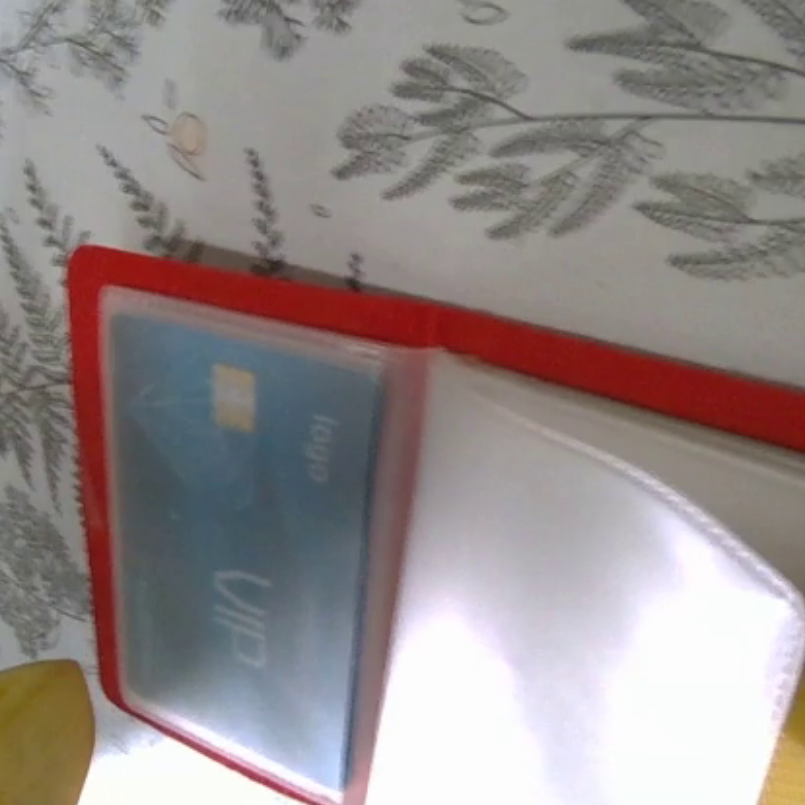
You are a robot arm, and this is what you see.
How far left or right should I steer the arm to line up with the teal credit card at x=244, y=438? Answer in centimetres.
Approximately 2.3 cm to the left.

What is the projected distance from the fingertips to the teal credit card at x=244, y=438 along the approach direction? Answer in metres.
That'd be 0.046 m.

